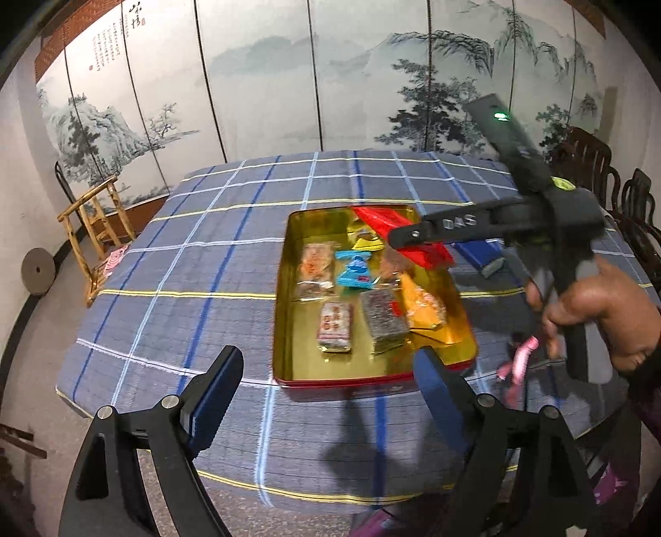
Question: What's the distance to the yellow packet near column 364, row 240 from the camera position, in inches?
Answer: ~12.9 in

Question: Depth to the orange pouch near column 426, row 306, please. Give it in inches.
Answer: ~9.3 in

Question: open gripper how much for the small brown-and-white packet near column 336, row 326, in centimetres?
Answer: ~3.1 cm

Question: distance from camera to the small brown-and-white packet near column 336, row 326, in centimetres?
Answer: ~24.2 cm

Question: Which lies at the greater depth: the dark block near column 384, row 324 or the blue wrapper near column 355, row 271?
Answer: the blue wrapper

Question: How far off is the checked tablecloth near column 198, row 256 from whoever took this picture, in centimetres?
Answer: ~37.0 cm

